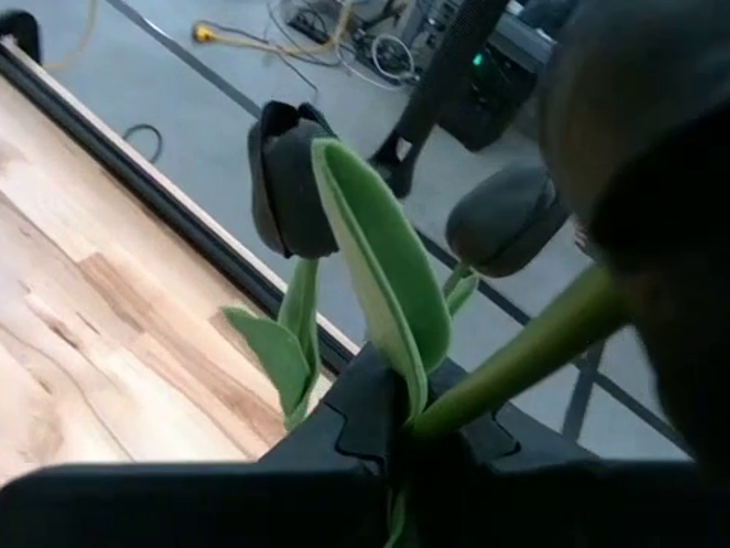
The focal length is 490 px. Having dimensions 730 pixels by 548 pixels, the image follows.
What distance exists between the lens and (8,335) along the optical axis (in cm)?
37.9

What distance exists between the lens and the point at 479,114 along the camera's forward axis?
2.798m

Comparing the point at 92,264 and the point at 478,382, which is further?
the point at 92,264

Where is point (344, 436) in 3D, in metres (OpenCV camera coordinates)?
(-0.003, 0.021, 0.063)

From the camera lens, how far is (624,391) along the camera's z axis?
214.1 centimetres

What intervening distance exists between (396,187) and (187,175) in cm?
90.1

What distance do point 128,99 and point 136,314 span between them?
192.3cm

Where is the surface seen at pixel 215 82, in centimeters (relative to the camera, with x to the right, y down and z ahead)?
(-71.7, -91.3, 233.7)

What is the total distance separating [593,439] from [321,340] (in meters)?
1.766

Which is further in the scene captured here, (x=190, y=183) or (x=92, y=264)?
(x=190, y=183)

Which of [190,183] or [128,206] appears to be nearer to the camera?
[128,206]

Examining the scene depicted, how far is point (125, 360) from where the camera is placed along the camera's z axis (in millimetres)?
406

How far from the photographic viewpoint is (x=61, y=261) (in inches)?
17.15

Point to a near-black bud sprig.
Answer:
[286, 181]

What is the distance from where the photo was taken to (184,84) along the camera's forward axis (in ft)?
7.346

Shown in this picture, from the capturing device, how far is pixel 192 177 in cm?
188.9

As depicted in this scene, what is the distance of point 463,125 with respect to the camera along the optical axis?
2.840 meters

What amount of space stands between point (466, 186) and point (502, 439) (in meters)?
2.642
